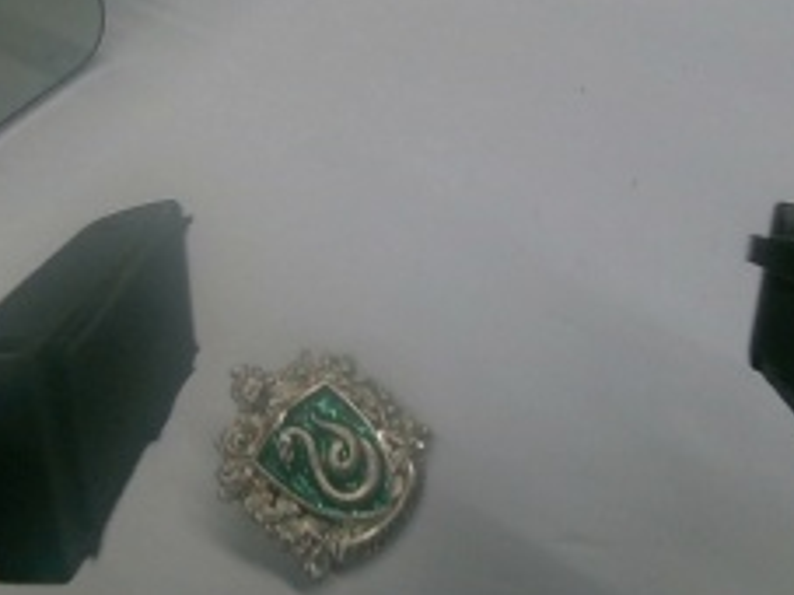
Query: Ignore everything else; how wide is the small metal crest badge located at (323, 442)? Answer in cm. No need to be exact.
Result: About 4 cm.
Query: Where along the depth axis is the small metal crest badge located at (323, 442), counting from the camera? Answer in cm. No need to be exact.
Result: Approximately 13 cm.
